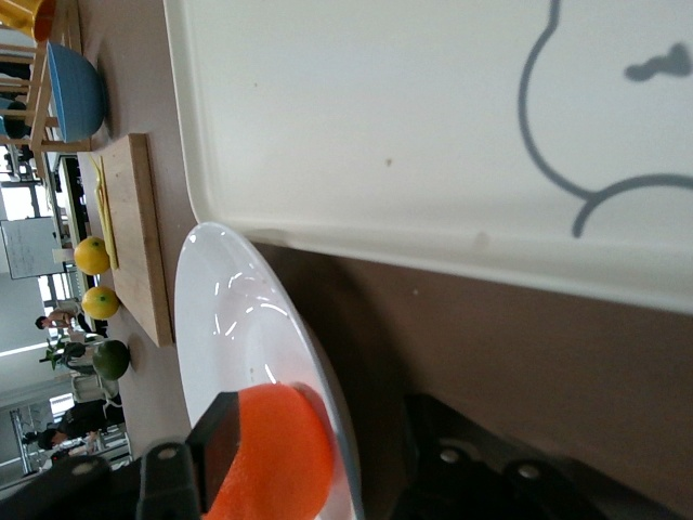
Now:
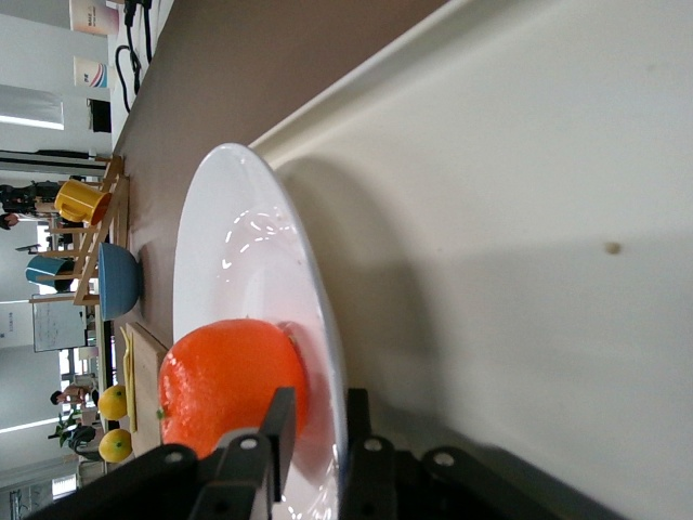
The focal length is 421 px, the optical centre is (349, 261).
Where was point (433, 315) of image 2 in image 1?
out of view
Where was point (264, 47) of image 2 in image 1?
out of view
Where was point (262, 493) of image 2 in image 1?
on the gripper
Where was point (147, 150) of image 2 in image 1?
out of view
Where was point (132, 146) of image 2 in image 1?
out of view
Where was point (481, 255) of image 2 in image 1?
out of view
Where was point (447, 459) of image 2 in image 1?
on the gripper
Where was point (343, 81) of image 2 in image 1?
out of view
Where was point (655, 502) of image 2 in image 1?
out of view
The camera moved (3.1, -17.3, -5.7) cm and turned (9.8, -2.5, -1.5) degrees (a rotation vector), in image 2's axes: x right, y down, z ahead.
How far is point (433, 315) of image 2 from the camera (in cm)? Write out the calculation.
Same point in image 1: out of view, so can't triangulate
Depth by eye ≈ 13.6 cm
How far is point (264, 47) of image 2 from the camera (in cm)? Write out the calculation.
Same point in image 1: out of view, so can't triangulate
Depth by eye ≈ 24.6 cm
